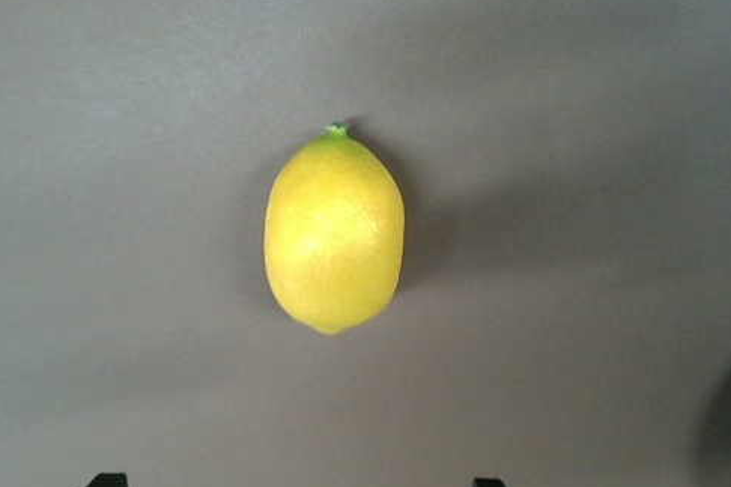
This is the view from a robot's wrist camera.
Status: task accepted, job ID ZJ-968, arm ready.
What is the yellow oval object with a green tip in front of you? A lemon
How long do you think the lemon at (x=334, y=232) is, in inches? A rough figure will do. 4
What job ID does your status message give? ZJ-968
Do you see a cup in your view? No, there is no cup
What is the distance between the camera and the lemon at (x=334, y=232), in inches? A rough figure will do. 9
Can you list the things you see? A lemon on a grey surface, and dark gripper tips at the bottom edge
